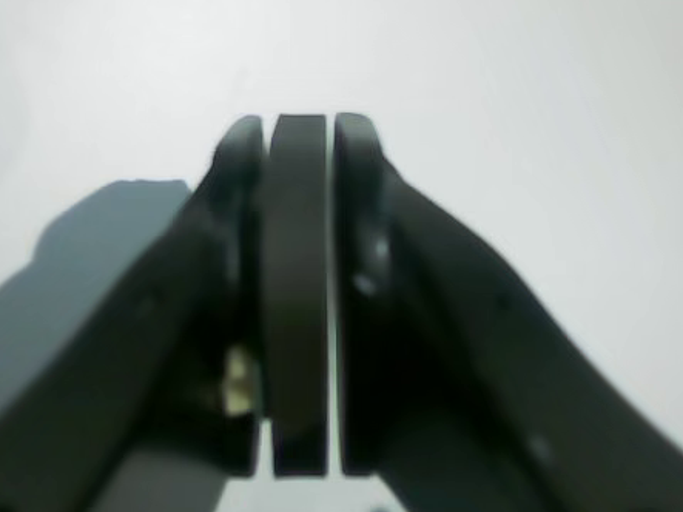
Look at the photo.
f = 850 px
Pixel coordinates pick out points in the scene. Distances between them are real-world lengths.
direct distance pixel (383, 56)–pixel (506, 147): 1.4 in
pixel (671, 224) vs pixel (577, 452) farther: pixel (671, 224)
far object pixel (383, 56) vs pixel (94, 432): pixel (383, 56)
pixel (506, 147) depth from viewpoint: 7.2 in
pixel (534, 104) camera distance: 7.2 in
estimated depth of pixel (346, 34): 6.5 in
